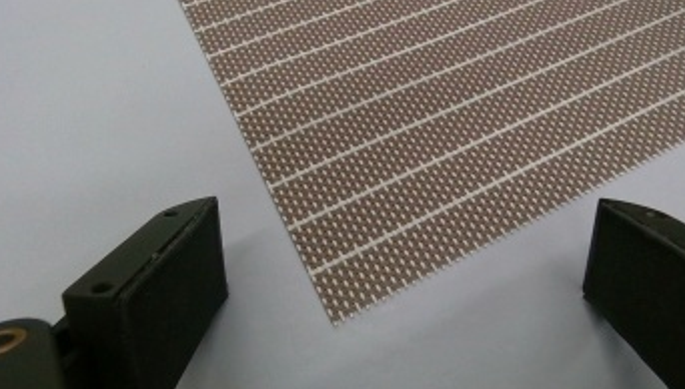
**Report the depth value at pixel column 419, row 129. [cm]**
11.8 centimeters

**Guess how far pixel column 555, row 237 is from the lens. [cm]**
10.2 centimeters

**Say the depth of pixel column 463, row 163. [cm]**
11.2 centimeters

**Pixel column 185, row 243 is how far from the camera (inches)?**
2.8 inches

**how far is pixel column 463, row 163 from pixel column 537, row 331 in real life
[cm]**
4.4 centimeters

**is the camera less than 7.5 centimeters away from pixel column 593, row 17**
Nope

